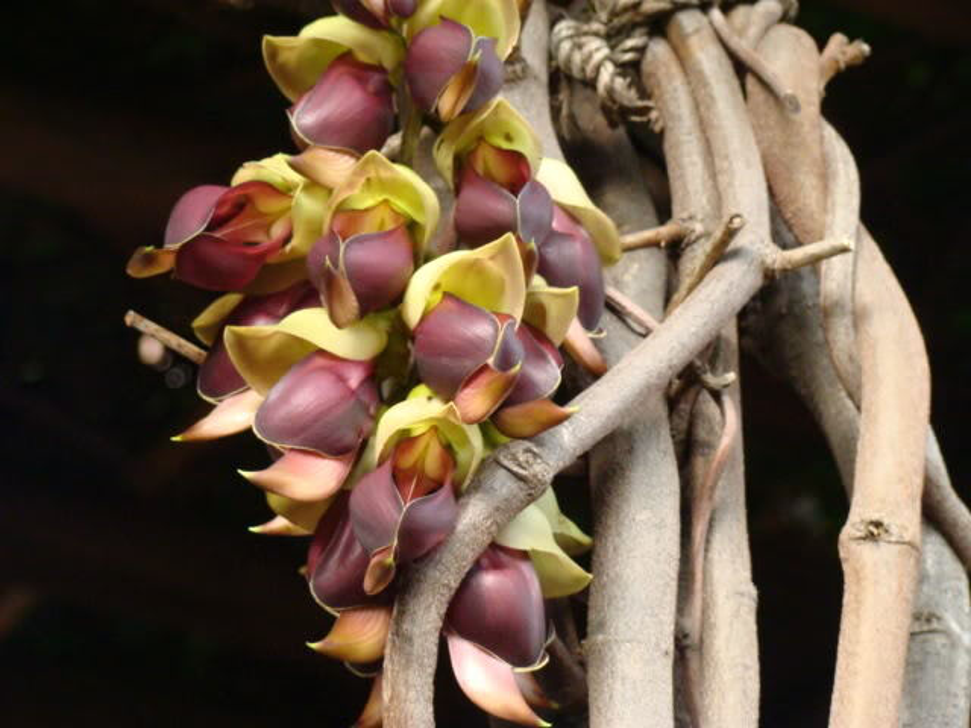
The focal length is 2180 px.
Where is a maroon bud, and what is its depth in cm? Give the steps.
Position in the image: (468, 357)
Endpoints: (439, 304), (496, 407)
Apparent size = √((496 − 439)² + (407 − 304)²) = 118 px
Real size ≈ 3.4 cm
Distance from the camera = focal length × real size / apparent size = 2180 × 3.4 / 118 = 62.8 cm
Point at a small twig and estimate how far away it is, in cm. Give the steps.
Position in the image: (709, 258)
Endpoints: (668, 311), (741, 216)
Apparent size = √((741 − 668)² + (311 − 216)²) = 120 px
Real size ≈ 4.0 cm
Distance from the camera = focal length × real size / apparent size = 2180 × 4.0 / 120 = 72.7 cm
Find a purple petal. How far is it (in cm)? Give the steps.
Position in the image: (319, 405)
Endpoints: (254, 429), (373, 385)
Apparent size = √((373 − 254)² + (429 − 385)²) = 127 px
Real size ≈ 3.7 cm
Distance from the camera = focal length × real size / apparent size = 2180 × 3.7 / 127 = 63.5 cm
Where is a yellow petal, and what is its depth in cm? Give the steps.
Position in the image: (298, 343)
Endpoints: (229, 355), (386, 329)
Apparent size = √((386 − 229)² + (355 − 329)²) = 159 px
Real size ≈ 4.7 cm
Distance from the camera = focal length × real size / apparent size = 2180 × 4.7 / 159 = 64.4 cm
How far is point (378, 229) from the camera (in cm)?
65.0
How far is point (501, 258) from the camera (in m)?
0.631
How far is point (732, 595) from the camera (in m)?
0.706
